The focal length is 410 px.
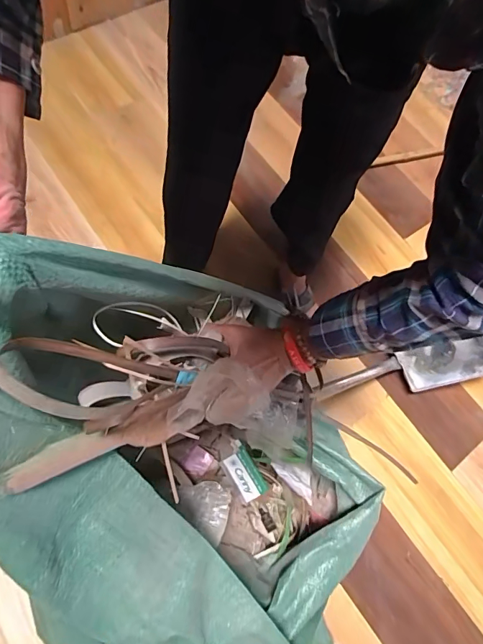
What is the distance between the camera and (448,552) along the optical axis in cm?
99.7

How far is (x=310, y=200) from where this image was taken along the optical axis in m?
0.762

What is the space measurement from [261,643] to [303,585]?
0.092m

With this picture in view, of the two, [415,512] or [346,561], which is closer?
[346,561]

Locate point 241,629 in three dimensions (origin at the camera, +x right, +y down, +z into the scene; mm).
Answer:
(0, 388, 515)

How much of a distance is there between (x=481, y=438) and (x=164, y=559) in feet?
3.301

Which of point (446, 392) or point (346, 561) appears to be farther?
point (446, 392)

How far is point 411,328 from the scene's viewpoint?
0.382 metres

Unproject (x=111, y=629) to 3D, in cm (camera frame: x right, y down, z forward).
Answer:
(-14.4, 34.2, 45.4)

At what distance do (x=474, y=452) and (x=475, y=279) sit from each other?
0.989 meters

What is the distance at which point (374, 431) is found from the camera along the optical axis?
1070 mm

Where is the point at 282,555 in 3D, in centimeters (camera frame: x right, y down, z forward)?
(6.6, 37.6, 65.6)

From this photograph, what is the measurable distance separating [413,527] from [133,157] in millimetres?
1369

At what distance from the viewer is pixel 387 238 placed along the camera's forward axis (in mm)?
1339

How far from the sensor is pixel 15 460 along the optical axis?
33.9 cm

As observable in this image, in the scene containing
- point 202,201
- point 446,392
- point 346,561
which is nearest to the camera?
point 346,561

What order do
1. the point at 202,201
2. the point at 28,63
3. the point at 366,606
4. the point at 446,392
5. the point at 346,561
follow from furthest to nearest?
1. the point at 446,392
2. the point at 366,606
3. the point at 202,201
4. the point at 346,561
5. the point at 28,63

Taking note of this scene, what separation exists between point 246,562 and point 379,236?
1.056 metres

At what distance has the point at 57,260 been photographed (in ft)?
0.961

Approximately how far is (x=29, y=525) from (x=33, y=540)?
0.70 inches

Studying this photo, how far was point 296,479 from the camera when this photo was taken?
0.713 meters

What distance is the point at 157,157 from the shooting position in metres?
1.432

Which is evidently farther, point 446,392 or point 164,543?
point 446,392
